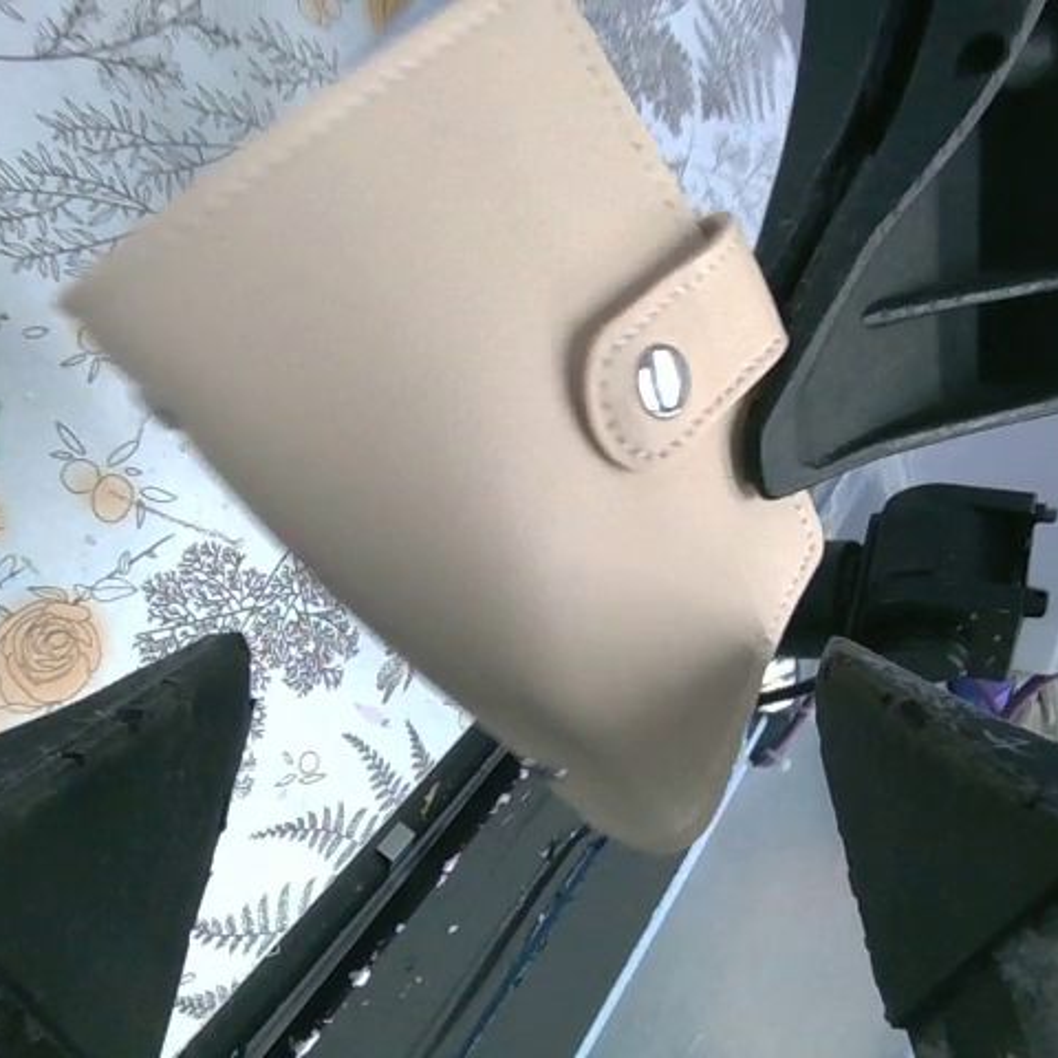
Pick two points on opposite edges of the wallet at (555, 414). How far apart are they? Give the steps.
True size ≈ 7.7 cm
Edges: (341, 598), (751, 247)
Apparent size = √((751 - 341)² + (598 - 247)²) = 540 px
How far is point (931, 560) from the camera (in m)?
0.42
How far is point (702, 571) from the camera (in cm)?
14.2
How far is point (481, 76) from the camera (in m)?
0.12
